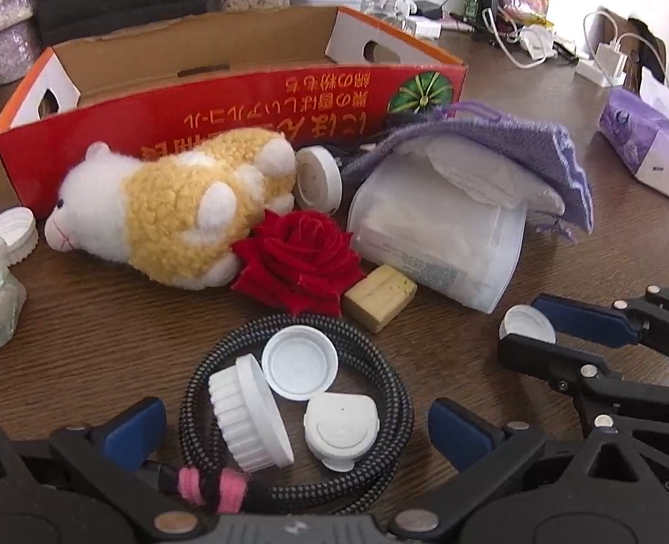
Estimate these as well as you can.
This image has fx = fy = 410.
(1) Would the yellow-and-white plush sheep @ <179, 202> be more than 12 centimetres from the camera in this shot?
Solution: yes
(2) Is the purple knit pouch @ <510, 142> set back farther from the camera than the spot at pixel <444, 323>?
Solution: no
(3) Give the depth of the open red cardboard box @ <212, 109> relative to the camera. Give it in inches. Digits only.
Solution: 9
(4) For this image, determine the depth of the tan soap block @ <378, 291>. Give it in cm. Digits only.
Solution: 19
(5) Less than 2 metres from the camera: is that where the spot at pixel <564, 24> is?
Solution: yes
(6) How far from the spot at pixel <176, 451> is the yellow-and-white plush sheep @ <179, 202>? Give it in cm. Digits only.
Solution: 10
